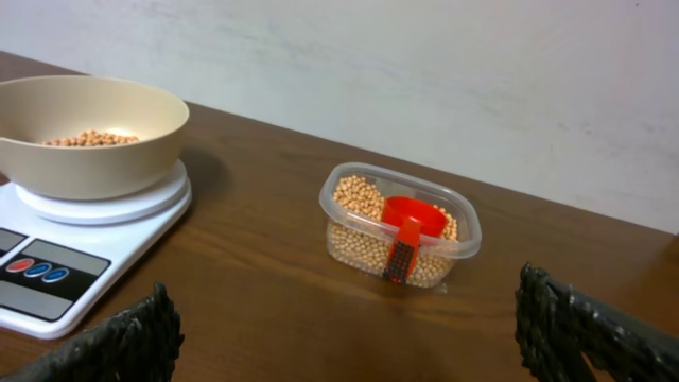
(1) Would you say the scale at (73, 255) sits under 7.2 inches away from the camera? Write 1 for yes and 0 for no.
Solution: 0
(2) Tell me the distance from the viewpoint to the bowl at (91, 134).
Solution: The depth is 14.7 inches.
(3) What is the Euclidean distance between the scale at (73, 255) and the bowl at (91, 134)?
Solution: I get 6.5 inches.
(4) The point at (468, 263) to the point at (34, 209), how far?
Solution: My estimate is 16.9 inches.
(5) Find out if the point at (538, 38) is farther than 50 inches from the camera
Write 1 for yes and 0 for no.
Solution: 0
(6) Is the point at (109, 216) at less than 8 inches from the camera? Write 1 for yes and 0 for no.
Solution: 0
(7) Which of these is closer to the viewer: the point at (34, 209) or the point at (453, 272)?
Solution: The point at (34, 209).
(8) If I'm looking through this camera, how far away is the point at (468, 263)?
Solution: The depth is 15.9 inches.
